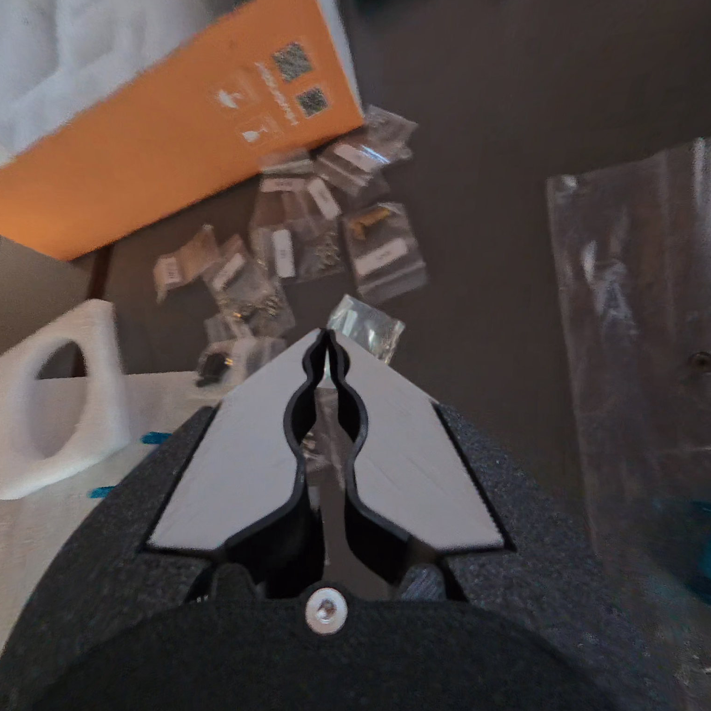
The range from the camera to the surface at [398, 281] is 21.7 centimetres.
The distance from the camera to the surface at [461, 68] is 23.9 centimetres.
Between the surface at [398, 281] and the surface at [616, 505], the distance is 14.6 centimetres.
